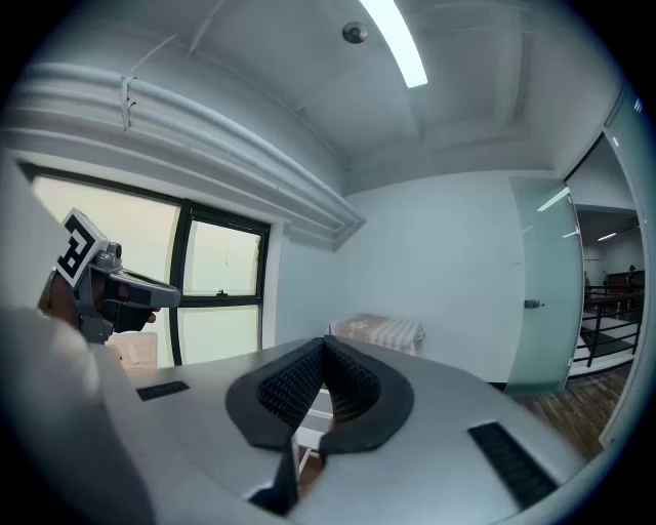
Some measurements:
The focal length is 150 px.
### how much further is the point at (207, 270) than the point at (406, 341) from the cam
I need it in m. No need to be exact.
Depth difference is 0.2 metres.

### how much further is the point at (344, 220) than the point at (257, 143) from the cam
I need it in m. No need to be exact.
Depth difference is 1.4 metres.

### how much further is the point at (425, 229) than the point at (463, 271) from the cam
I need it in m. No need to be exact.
Depth difference is 0.3 metres.

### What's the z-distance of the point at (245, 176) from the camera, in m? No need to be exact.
It's about 1.1 metres away.

